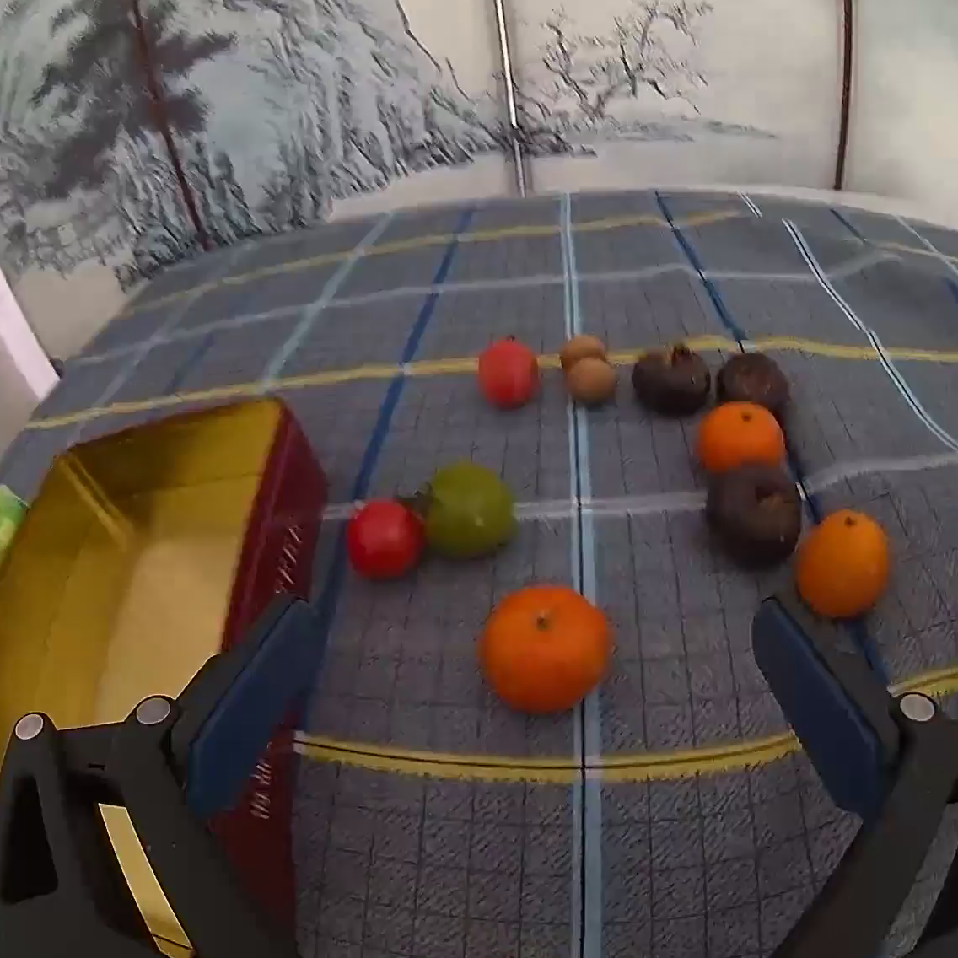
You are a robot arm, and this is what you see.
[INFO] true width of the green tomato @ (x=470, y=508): 0.037m.
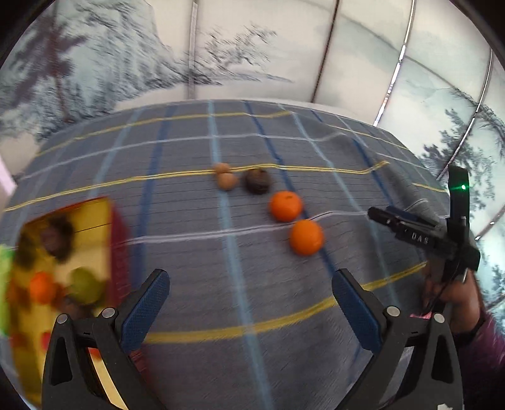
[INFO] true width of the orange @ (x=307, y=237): 0.037m.
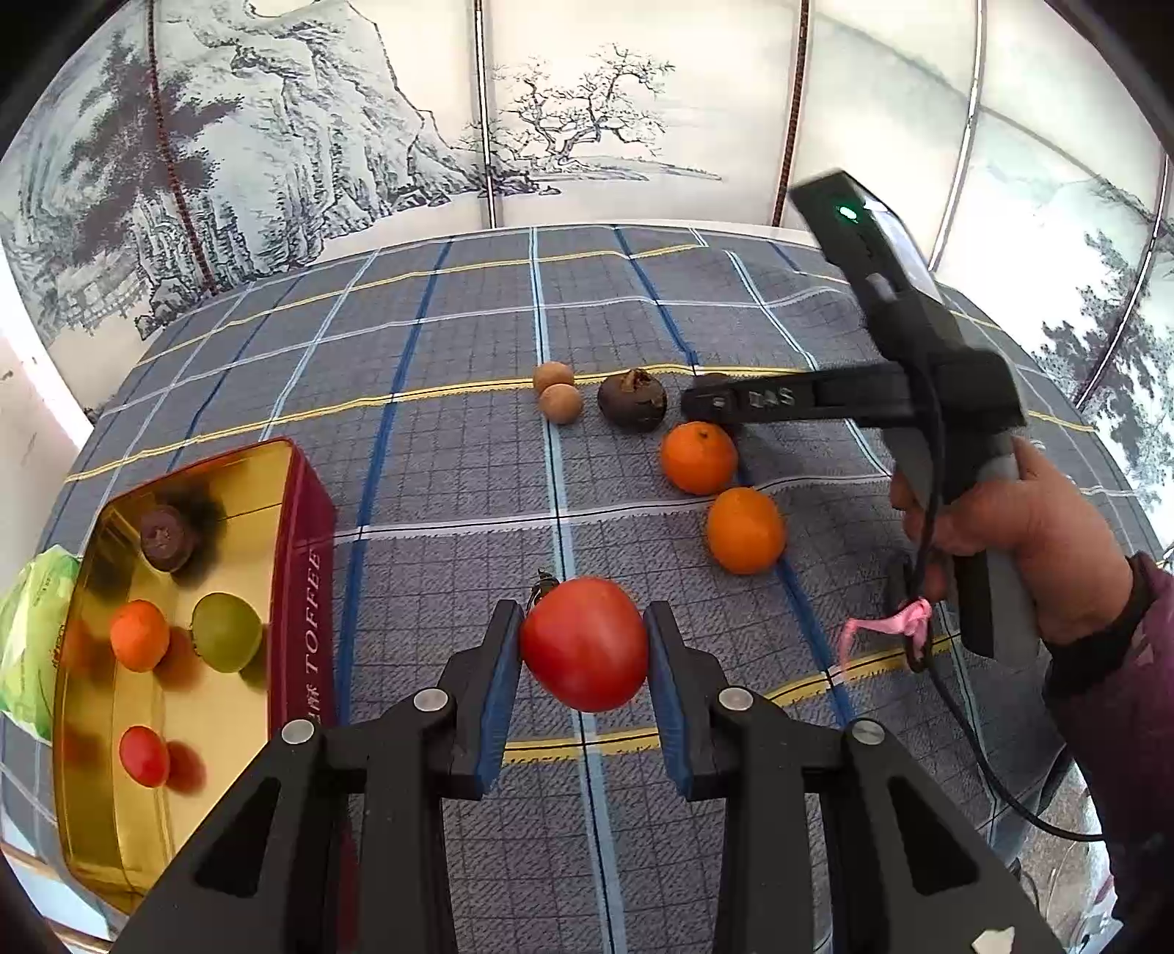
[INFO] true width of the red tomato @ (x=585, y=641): 0.028m.
